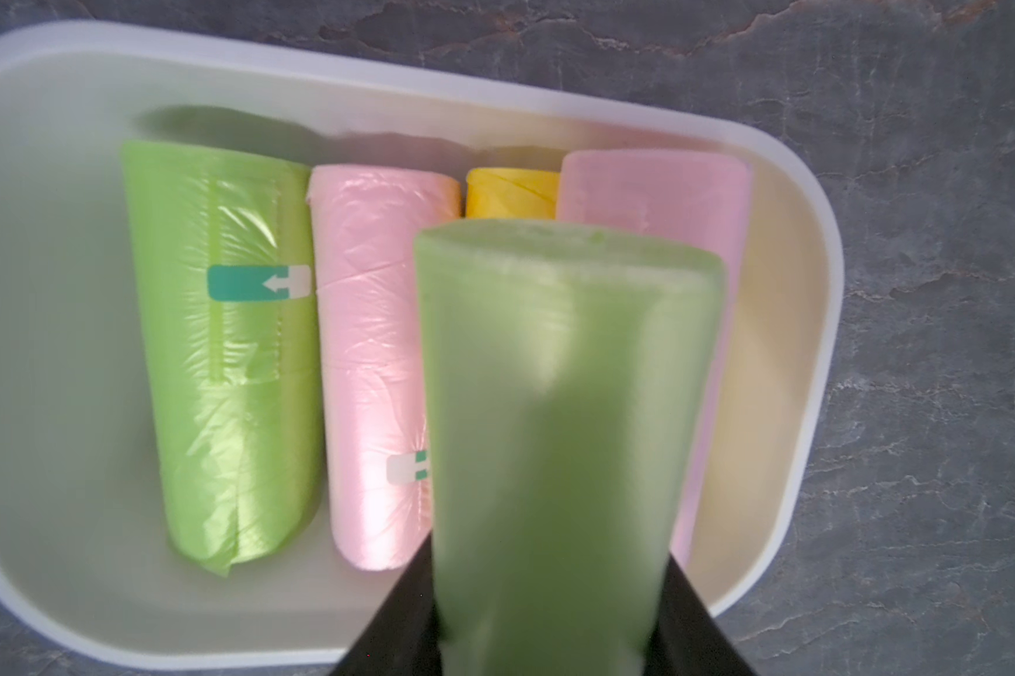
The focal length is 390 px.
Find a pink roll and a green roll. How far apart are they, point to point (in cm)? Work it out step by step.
Pink roll: at (372, 205), depth ≈ 11.9 cm
Green roll: at (220, 225), depth ≈ 11.3 cm
Offset across the image ≈ 4.2 cm
Depth offset = 11.9 - 11.3 = 0.6 cm
Total distance = √(offset across the image² + depth offset²) = √(4.2² + 0.6²) = 4.2 cm
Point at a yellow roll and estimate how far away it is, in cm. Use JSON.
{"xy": [508, 193], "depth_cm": 12.5}
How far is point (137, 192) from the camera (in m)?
0.110
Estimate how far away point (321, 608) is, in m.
0.132
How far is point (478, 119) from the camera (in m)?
0.112
